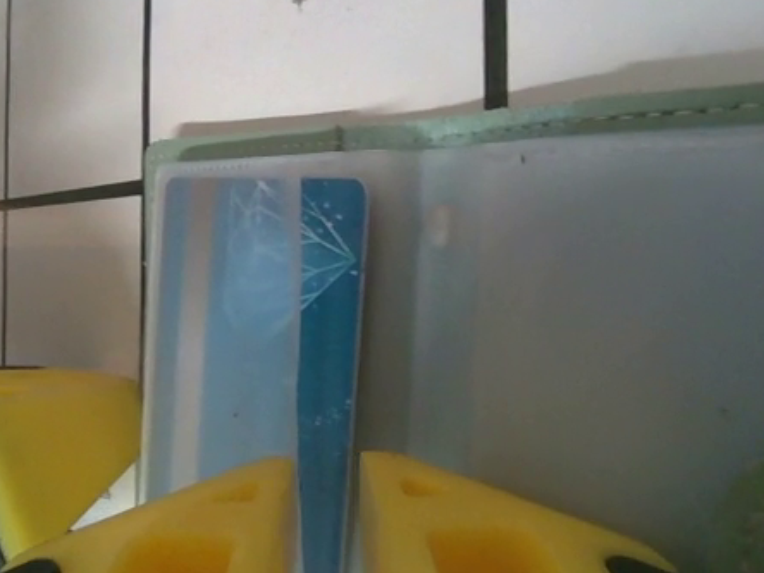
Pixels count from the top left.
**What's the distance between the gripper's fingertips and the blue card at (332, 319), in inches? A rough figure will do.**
approximately 1 in

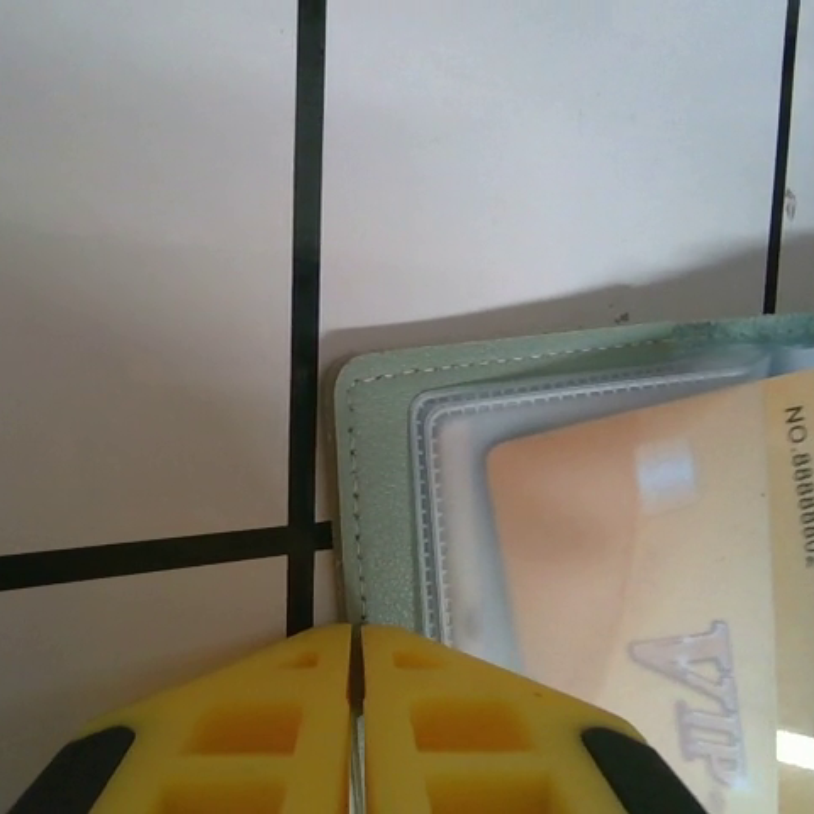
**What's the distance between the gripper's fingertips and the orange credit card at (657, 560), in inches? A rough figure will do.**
approximately 2 in

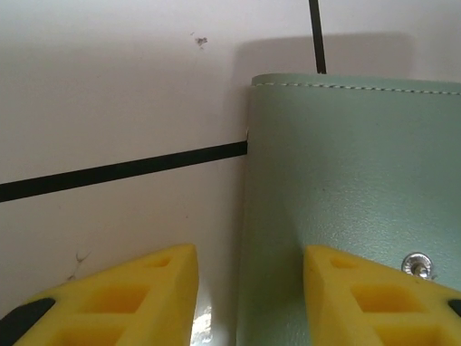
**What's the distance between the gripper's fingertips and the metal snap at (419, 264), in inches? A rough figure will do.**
approximately 2 in

